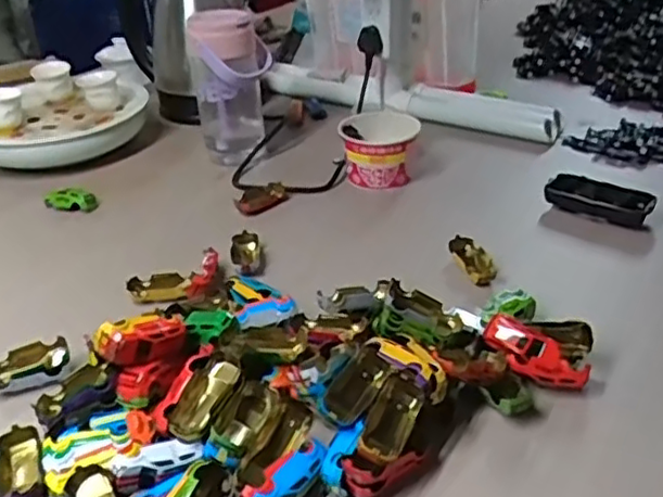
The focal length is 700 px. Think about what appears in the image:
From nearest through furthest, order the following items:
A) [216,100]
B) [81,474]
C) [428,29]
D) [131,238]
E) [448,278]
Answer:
1. [81,474]
2. [448,278]
3. [131,238]
4. [216,100]
5. [428,29]

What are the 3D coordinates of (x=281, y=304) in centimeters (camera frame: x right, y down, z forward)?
(-4.3, 4.8, 61.1)

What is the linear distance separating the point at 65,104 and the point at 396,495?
2.601 feet

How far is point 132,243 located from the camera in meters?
0.755

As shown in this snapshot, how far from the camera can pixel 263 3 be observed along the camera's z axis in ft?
6.397

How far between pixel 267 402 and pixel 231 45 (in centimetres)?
47.9

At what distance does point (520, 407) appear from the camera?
494 millimetres

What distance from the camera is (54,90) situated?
100.8 centimetres

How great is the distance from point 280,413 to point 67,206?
0.466 m

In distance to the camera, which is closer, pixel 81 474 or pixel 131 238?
pixel 81 474

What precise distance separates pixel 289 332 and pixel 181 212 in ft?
0.929

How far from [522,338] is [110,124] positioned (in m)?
0.677

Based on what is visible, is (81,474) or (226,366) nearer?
(81,474)

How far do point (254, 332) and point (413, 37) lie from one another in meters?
0.594

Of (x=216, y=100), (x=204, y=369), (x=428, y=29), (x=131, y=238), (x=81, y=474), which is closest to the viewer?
(x=81, y=474)

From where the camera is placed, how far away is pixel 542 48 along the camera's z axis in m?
0.993

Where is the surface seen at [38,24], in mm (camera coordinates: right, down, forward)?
(-872, -667, 2119)

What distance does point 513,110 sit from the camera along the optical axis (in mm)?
854

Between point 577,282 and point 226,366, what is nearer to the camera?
point 226,366

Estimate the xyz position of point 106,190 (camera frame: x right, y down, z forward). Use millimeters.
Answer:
(-267, -69, 846)

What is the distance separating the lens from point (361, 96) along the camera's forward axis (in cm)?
99.5

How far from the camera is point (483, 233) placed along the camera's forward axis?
808 millimetres

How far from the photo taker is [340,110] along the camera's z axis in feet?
3.328
